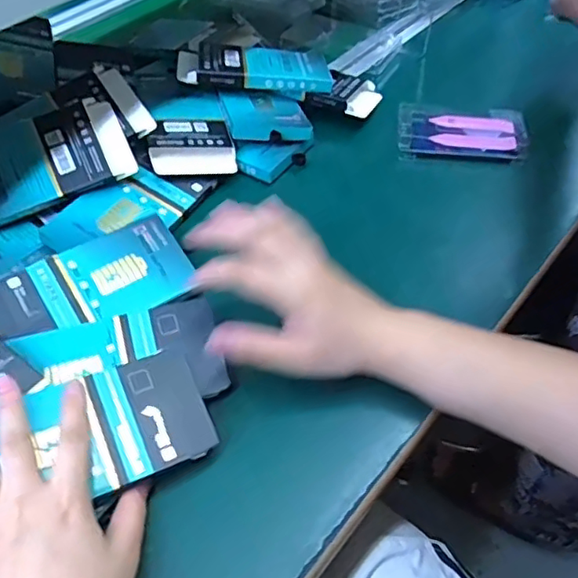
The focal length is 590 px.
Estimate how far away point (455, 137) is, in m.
0.600
